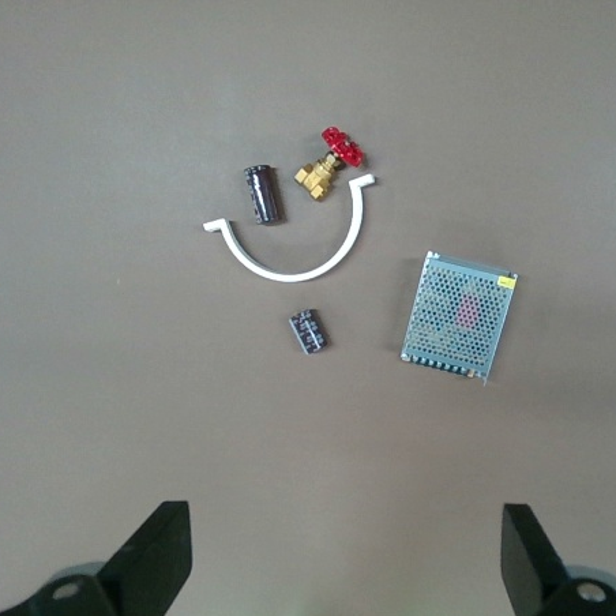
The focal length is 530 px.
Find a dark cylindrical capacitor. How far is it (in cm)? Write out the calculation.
Pixel: (260, 180)
Edges: (257, 166), (271, 222)
Size in the image = √((271 - 257)² + (222 - 166)²) = 58 px
True size ≈ 6.1 cm
Depth = focal length · true size / size in the image = 530 · 6.1 / 58 = 55.7 cm
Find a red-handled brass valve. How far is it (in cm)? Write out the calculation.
Pixel: (315, 176)
Edges: (303, 185), (348, 140)
Size in the image = √((348 - 303)² + (185 - 140)²) = 64 px
True size ≈ 7.0 cm
Depth = focal length · true size / size in the image = 530 · 7.0 / 64 = 58.0 cm
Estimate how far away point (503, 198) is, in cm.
59.2
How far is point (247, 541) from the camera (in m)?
0.693
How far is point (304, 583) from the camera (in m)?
0.701
